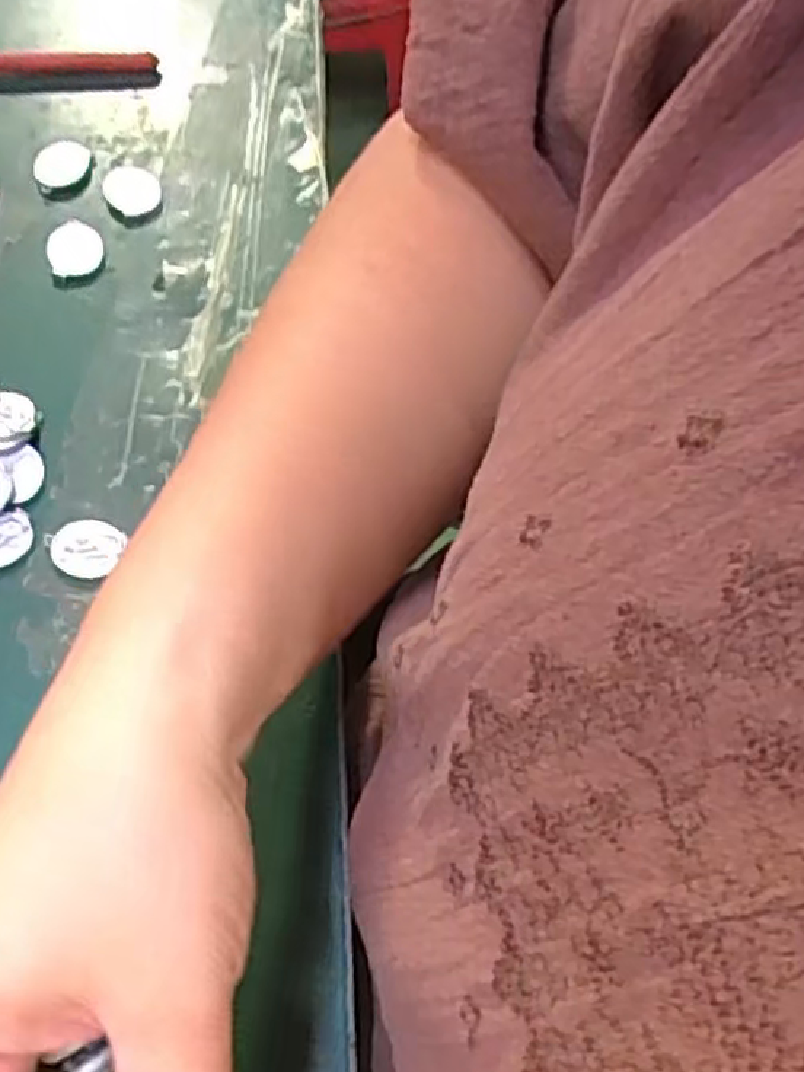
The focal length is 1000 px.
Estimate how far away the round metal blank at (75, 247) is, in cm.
39.2
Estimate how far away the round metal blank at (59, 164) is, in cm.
41.4
